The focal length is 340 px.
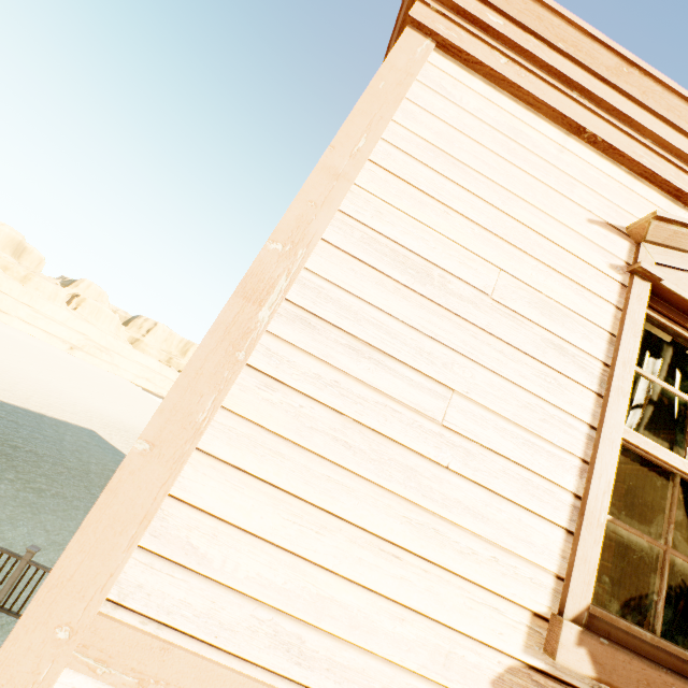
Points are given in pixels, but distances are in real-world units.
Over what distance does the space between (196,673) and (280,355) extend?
1.01 m

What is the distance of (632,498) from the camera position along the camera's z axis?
3959 millimetres

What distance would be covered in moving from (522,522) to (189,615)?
1251mm

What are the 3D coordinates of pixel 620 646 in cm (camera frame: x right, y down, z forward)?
(106, 116, 132)

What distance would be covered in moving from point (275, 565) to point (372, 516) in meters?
0.37

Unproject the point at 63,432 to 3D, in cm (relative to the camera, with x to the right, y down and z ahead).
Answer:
(-1392, 441, 1709)

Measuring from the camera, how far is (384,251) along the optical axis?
5.08 feet

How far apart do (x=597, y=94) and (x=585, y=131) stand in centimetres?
22

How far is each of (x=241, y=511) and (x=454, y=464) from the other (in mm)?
824

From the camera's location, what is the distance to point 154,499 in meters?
1.11

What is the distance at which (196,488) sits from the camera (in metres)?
1.16

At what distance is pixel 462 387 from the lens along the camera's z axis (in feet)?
4.83

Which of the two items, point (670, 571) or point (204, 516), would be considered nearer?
point (204, 516)

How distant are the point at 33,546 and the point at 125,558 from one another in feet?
23.4

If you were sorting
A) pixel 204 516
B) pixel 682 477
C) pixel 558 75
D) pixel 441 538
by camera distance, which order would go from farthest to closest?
pixel 558 75 > pixel 682 477 > pixel 441 538 > pixel 204 516

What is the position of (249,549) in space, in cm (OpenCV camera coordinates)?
(-32, 69, 116)

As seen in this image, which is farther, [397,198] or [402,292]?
[397,198]

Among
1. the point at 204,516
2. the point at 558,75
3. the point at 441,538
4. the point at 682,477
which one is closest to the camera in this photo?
the point at 204,516

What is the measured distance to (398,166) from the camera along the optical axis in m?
1.68

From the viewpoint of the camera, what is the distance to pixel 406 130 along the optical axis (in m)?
1.75

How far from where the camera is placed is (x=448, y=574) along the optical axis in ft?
4.19

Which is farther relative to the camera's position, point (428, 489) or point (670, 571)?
point (670, 571)

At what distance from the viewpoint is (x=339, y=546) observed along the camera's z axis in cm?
122
